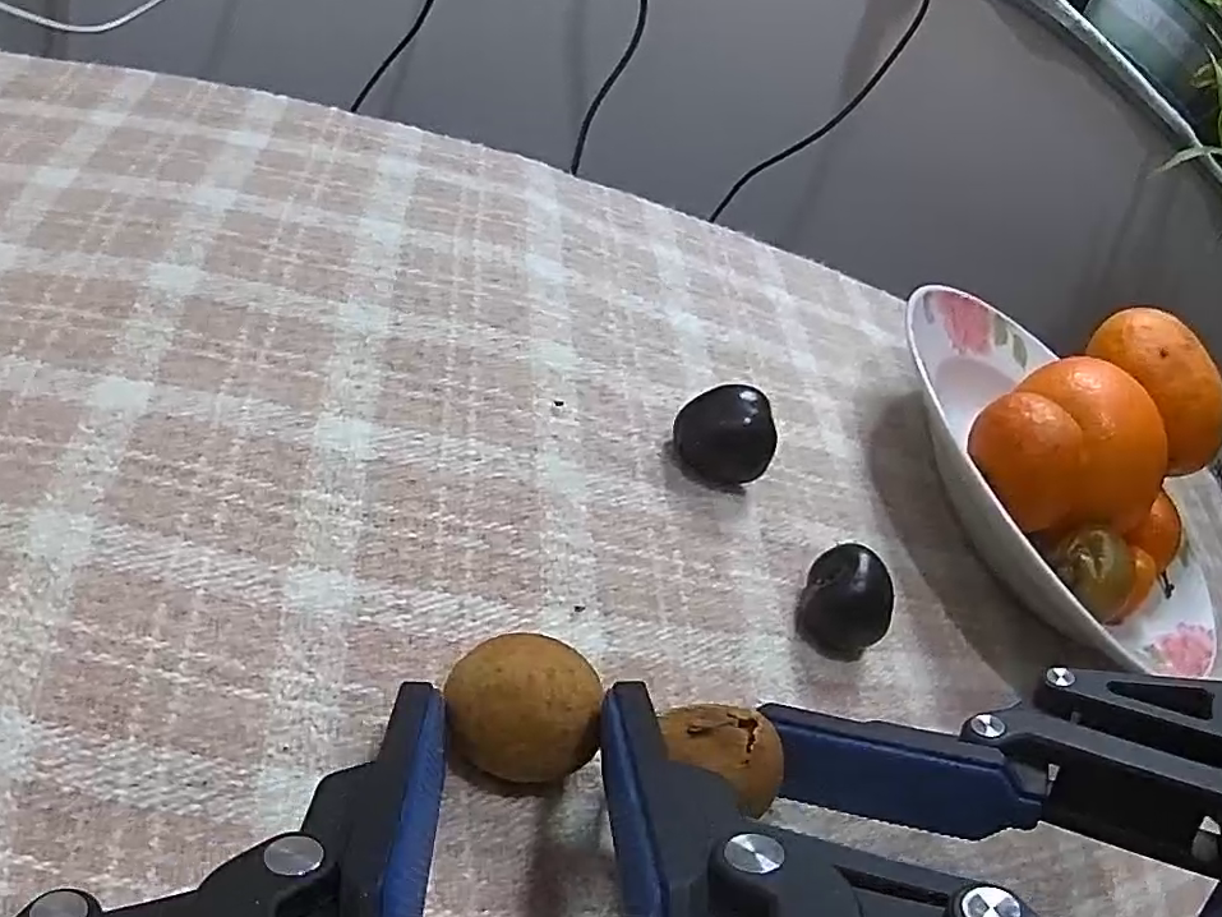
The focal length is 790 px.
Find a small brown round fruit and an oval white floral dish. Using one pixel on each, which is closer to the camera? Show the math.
Small brown round fruit: at (521, 696), depth: about 11.8 cm
Oval white floral dish: at (968, 350), depth: about 27.0 cm
Depths: 11.8 < 27.0
Answer: small brown round fruit
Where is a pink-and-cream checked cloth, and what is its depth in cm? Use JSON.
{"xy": [31, 483], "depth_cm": 12.4}
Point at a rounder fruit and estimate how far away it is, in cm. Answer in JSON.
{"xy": [1116, 414], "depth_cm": 19.6}
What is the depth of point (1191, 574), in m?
0.232
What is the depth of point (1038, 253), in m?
0.510
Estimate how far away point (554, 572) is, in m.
0.158
